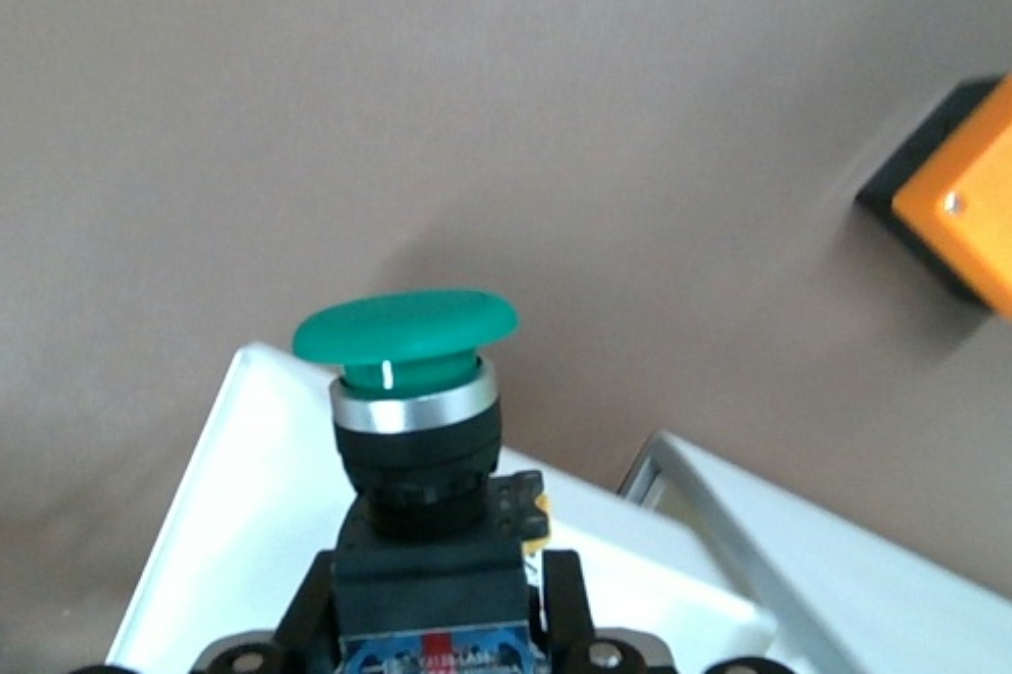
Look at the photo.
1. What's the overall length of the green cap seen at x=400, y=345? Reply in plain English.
The estimate for the length of the green cap seen at x=400, y=345 is 1.4 in.
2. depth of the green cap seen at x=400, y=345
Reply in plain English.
The range from the camera to the green cap seen at x=400, y=345 is 5.1 in.
